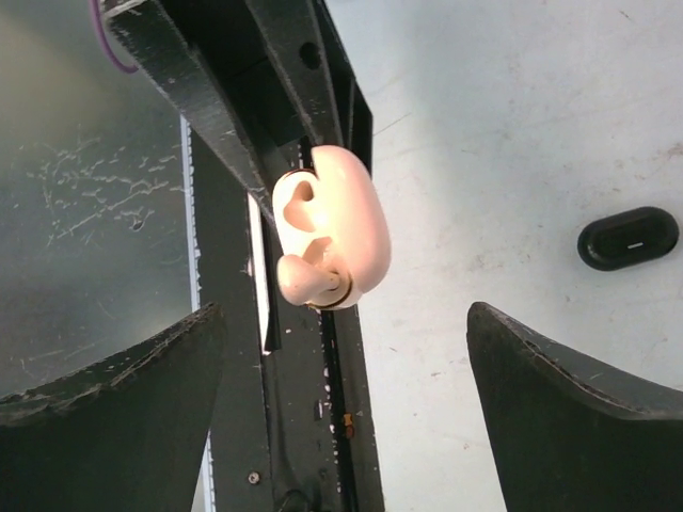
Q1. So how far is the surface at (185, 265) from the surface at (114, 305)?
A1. 3.6 in

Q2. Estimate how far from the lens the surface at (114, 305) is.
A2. 18.6 in

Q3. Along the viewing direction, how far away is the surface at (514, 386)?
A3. 4.1 in

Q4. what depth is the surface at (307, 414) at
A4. 15.5 in

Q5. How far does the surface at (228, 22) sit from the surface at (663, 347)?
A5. 13.8 in

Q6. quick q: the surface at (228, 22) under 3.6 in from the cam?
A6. no

